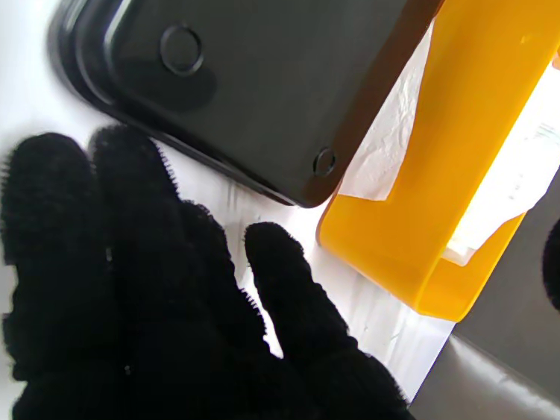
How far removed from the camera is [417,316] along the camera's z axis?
1.277 ft

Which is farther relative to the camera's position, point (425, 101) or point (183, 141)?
point (425, 101)

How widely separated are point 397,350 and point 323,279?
204 mm

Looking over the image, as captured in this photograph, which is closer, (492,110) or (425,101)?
(492,110)

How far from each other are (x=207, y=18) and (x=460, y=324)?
1.690 ft

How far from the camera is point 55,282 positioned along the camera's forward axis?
0.267ft

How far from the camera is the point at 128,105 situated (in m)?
0.109

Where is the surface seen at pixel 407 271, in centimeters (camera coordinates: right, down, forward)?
(5.4, 2.6, 17.3)

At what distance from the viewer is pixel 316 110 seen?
0.152m

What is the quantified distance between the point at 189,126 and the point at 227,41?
0.089 ft

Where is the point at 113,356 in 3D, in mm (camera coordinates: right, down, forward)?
(-33, 29, 80)

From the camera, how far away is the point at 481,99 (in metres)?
0.173

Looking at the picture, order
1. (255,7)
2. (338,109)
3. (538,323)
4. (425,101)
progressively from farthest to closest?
(538,323) > (425,101) > (338,109) > (255,7)

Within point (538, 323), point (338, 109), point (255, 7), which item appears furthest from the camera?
point (538, 323)

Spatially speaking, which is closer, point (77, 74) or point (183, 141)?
point (77, 74)

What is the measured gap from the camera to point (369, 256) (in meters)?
0.188

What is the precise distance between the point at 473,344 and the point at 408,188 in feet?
1.328

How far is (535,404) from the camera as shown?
442mm

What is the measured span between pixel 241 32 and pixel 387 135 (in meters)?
0.095

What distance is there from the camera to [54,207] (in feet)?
0.289

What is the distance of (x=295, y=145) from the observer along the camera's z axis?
150mm

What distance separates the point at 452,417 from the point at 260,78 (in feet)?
1.685

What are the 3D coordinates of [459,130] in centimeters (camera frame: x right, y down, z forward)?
(7.7, -3.4, 17.5)
